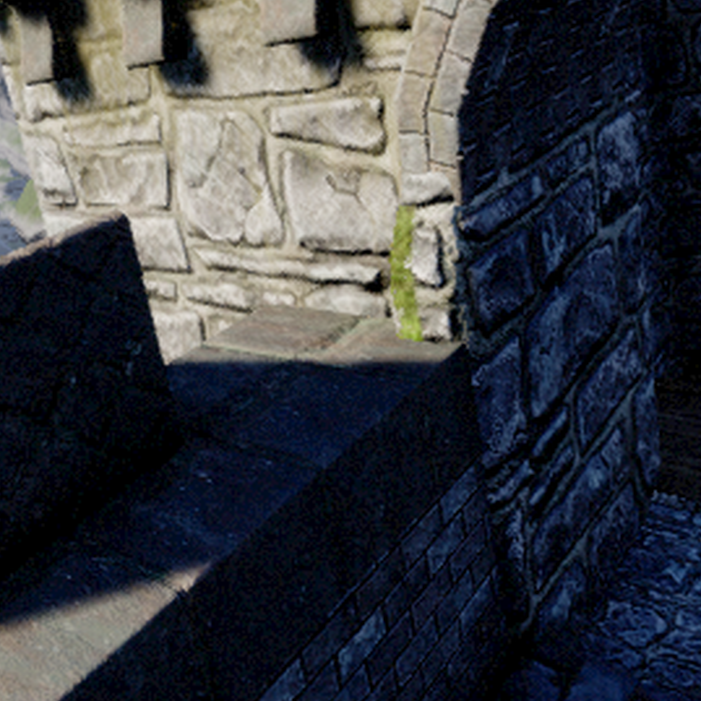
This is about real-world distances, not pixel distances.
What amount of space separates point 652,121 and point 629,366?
6175 mm

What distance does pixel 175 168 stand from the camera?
4631 millimetres

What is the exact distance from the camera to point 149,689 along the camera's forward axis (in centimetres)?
252

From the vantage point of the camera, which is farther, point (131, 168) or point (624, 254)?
point (624, 254)

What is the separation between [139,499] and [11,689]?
0.86 metres

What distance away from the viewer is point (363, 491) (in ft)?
10.9

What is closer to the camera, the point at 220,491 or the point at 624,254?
the point at 220,491

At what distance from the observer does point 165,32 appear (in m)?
4.06

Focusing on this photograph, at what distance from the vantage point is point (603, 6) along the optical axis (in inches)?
169

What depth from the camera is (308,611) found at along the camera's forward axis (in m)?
3.13

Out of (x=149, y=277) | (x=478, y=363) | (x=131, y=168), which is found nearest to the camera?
(x=478, y=363)

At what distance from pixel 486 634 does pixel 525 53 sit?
271cm

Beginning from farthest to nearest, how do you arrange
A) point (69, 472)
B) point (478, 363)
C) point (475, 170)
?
1. point (478, 363)
2. point (475, 170)
3. point (69, 472)

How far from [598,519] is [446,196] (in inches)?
99.6

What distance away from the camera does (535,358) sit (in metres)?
4.41

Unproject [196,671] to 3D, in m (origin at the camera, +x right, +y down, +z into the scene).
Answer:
(-0.49, 0.96, 2.68)

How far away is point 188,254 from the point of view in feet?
16.0

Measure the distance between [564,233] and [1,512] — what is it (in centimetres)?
314

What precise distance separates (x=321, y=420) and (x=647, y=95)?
8678mm

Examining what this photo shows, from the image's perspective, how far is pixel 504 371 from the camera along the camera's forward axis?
13.6 feet

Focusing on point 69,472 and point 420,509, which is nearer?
point 69,472

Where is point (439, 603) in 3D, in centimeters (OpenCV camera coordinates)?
(34, 106, 392)

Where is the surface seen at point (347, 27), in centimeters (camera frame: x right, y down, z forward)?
(-2, -146, 362)
